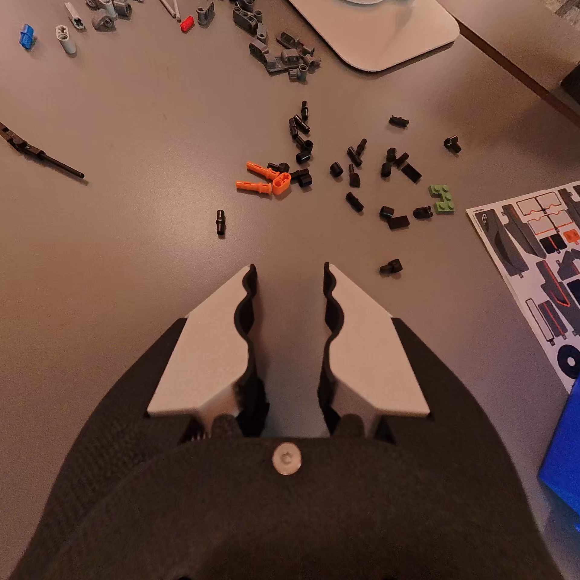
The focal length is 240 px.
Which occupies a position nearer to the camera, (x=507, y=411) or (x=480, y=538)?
(x=480, y=538)

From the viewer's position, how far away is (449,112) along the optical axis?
0.231 m

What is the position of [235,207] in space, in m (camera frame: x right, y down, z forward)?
(-0.037, -0.057, 0.167)

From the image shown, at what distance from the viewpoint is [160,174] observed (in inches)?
6.45

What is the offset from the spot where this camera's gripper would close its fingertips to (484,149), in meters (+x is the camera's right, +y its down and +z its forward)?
(0.180, -0.115, 0.072)

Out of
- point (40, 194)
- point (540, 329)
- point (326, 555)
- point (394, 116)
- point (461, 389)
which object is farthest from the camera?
point (394, 116)

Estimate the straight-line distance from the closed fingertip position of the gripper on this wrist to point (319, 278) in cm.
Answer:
2.3

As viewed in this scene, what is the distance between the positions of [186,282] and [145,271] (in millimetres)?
25

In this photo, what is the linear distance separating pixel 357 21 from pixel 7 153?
31.5 cm

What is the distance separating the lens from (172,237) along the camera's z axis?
0.503 ft

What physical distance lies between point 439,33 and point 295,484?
1.328ft

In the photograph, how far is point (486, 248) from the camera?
7.59 inches

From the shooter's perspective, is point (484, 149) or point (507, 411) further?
point (484, 149)

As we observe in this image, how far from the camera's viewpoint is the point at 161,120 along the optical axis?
17.6 cm

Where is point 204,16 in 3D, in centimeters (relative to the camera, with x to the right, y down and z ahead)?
(-7.1, -22.9, 20.4)

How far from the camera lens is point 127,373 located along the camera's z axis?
0.232ft

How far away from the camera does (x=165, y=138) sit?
17.2cm

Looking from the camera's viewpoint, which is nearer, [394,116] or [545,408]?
[545,408]

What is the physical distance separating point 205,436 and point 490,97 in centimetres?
37.5

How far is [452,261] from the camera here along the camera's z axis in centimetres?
18.4

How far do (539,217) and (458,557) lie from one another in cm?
27.7

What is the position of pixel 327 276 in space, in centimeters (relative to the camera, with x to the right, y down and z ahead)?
(2.0, -0.7, 12.6)

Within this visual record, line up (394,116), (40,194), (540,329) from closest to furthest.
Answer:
(40,194) → (540,329) → (394,116)

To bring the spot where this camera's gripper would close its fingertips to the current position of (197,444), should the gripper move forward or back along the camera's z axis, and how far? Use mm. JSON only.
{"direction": "back", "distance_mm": 101}

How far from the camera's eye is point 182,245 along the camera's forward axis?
0.502ft

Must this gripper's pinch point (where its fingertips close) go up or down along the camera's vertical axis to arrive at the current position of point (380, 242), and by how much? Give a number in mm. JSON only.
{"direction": "up", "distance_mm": 20}

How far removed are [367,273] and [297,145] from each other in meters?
0.114
